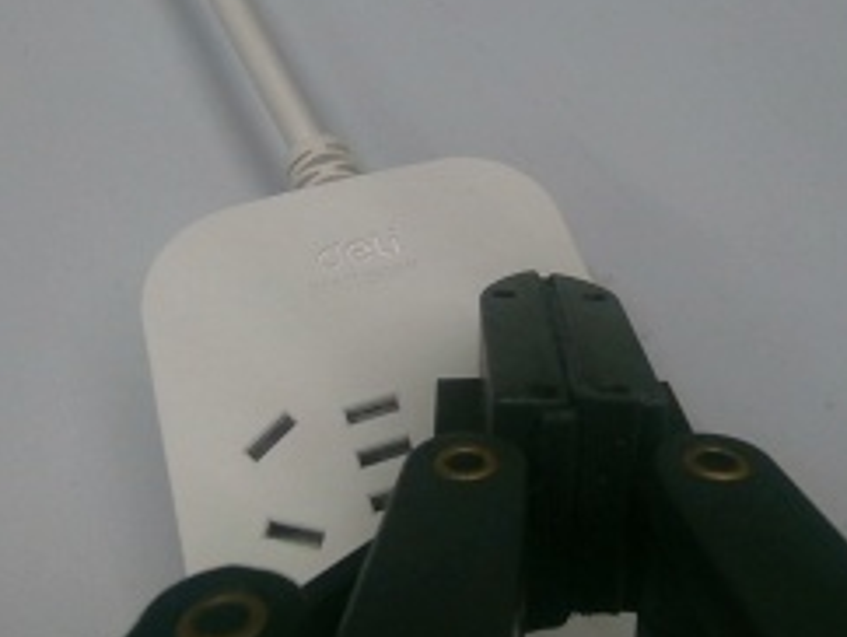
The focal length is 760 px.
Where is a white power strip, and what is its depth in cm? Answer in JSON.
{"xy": [313, 330], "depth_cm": 10.9}
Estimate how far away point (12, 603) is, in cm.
11.8
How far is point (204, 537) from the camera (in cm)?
9.5
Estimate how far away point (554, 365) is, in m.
0.081
